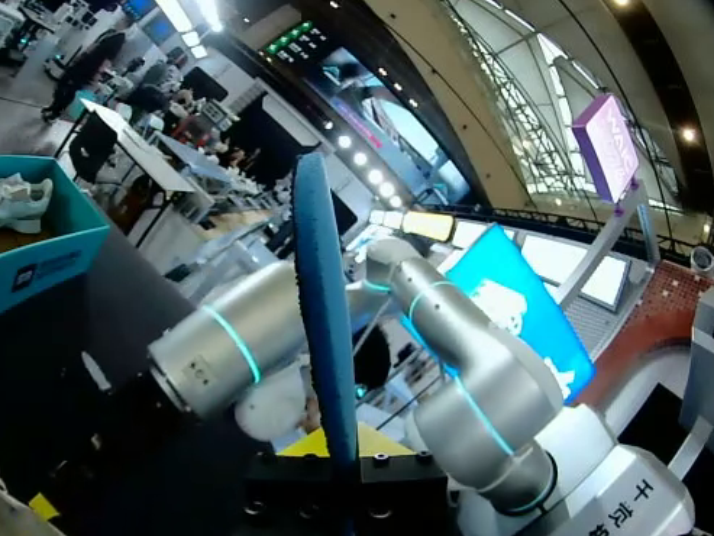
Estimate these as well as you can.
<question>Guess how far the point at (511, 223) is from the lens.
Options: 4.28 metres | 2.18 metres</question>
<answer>4.28 metres</answer>
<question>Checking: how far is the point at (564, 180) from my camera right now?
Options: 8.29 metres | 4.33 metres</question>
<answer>4.33 metres</answer>
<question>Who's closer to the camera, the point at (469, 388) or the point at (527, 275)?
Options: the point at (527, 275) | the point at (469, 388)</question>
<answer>the point at (469, 388)</answer>
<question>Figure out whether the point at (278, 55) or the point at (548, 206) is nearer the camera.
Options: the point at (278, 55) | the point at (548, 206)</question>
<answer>the point at (548, 206)</answer>
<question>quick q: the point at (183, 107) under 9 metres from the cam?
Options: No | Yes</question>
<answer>Yes</answer>
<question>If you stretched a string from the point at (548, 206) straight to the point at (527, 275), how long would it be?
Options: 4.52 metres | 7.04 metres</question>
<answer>4.52 metres</answer>
